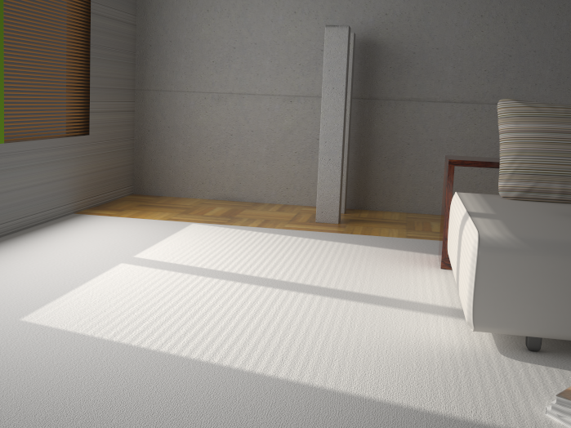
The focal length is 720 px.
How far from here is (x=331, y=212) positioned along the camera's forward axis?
247 inches

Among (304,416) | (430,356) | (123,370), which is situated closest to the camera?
(304,416)

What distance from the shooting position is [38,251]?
469cm

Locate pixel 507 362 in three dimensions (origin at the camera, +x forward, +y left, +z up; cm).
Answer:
(307, -93, -62)

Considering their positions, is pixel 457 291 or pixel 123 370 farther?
pixel 457 291

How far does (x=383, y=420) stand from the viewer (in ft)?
8.07

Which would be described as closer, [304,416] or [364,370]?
[304,416]

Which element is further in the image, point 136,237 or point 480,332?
point 136,237

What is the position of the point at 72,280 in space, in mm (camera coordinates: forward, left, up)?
(4034, 1193, -371)

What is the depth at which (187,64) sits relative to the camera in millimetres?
7251

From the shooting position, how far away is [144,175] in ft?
24.6

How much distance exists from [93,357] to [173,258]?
1.81m

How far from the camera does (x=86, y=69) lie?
6.40 m

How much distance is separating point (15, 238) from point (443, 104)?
13.3ft

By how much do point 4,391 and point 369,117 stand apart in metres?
5.09

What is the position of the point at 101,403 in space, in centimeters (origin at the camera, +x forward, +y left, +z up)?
(248, 63, -65)

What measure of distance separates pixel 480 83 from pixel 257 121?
2181mm

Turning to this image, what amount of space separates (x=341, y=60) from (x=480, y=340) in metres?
3.33

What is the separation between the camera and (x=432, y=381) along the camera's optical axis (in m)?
2.82

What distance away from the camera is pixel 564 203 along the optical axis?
4.23 m

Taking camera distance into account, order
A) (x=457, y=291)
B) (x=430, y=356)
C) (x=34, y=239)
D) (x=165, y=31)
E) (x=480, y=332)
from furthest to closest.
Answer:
(x=165, y=31)
(x=34, y=239)
(x=457, y=291)
(x=480, y=332)
(x=430, y=356)

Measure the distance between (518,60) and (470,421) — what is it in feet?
16.4

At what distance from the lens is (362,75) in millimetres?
6981
